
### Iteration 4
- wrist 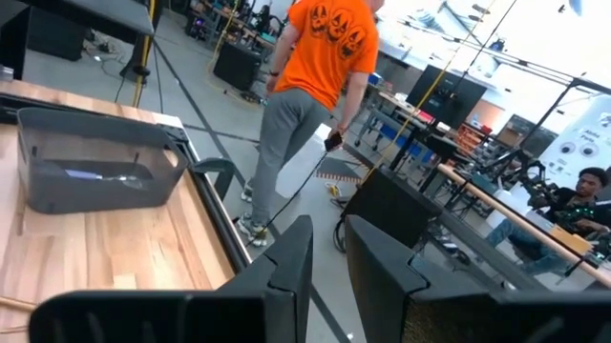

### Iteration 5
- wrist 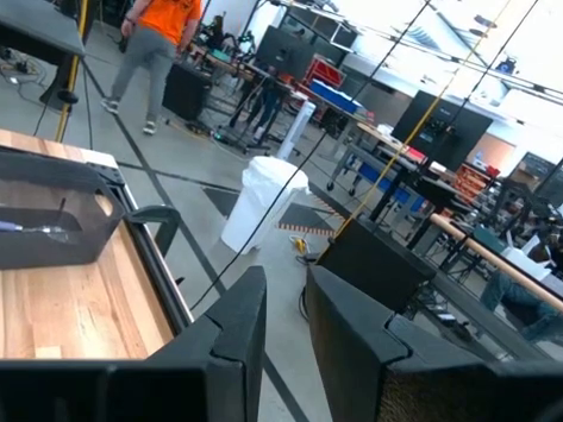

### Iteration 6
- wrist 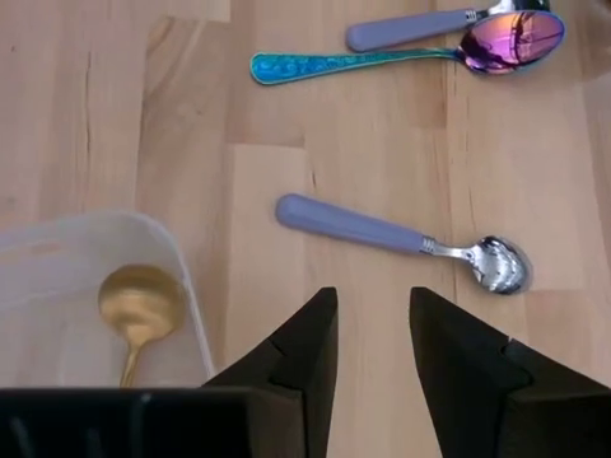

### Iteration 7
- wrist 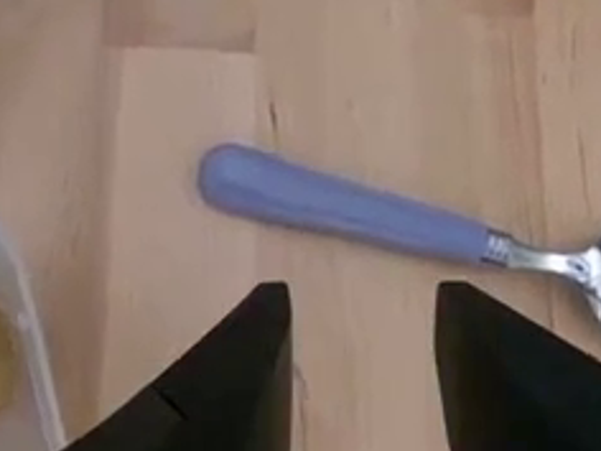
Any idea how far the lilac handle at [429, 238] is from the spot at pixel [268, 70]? About 0.069 m
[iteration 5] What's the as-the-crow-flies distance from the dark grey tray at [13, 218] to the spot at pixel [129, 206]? About 0.179 m
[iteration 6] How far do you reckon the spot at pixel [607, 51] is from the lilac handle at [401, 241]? About 0.229 m
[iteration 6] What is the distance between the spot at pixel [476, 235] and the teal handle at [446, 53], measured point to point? About 0.125 m
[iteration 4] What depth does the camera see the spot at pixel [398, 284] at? About 0.068 m
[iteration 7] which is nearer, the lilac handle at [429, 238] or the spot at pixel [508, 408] The spot at pixel [508, 408]
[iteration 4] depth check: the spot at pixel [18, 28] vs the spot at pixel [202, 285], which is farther The spot at pixel [18, 28]
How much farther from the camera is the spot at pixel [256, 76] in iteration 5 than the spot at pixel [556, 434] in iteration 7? 4.541 m
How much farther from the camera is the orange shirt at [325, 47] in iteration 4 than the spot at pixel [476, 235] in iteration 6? 1.222 m
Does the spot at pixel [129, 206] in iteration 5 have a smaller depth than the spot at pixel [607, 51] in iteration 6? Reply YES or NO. NO
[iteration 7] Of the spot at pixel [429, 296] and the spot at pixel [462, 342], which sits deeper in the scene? The spot at pixel [429, 296]
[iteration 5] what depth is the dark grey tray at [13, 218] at About 0.493 m
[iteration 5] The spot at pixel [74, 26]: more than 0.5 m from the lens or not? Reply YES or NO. YES
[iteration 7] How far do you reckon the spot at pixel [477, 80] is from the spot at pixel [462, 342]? About 0.180 m
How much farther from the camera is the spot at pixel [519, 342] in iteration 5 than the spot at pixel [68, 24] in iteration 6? 1.872 m
